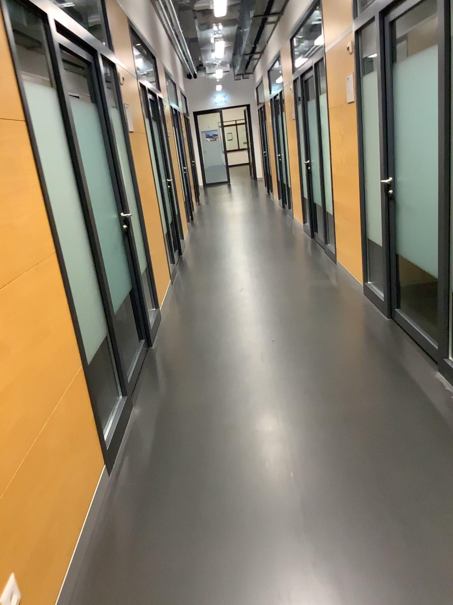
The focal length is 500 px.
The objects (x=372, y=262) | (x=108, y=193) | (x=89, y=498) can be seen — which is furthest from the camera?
(x=372, y=262)

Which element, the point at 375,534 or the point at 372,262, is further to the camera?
the point at 372,262

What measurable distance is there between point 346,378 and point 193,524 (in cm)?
135

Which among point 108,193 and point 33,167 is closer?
point 33,167

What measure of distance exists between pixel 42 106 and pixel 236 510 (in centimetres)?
185

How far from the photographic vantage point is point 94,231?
2639 millimetres

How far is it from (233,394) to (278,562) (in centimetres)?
124

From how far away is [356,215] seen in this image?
4328 mm

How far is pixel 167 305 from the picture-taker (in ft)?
15.5

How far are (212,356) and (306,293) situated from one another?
1407 mm

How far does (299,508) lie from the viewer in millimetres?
1977

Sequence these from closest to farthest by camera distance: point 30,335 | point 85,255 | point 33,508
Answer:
point 33,508 → point 30,335 → point 85,255

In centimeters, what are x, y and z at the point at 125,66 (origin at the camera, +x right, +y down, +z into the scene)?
(-80, -183, 401)

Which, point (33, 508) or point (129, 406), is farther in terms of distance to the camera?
point (129, 406)

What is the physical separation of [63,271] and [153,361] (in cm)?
152

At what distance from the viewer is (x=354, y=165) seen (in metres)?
4.22

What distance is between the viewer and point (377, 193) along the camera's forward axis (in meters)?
3.58

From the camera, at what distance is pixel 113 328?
3.65 metres

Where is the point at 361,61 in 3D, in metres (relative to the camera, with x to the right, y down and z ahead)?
(0.96, -1.66, 3.56)

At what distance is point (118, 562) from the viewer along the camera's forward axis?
6.01 ft

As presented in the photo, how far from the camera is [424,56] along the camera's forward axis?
2598 mm

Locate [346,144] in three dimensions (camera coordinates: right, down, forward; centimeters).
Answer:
(104, -130, 430)

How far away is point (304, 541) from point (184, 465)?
716 millimetres
